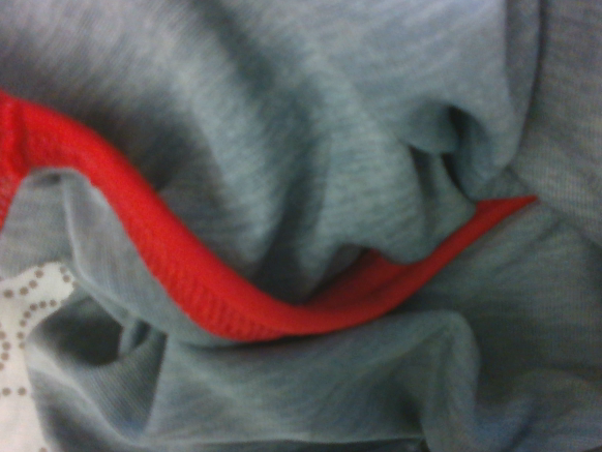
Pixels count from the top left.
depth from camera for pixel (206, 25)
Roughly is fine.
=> roughly 0.09 m
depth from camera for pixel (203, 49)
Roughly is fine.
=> roughly 0.09 m
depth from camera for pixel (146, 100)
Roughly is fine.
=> roughly 0.10 m
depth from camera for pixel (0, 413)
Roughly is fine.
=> roughly 0.16 m
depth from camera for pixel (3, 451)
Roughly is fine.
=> roughly 0.15 m
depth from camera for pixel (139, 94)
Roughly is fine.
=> roughly 0.10 m
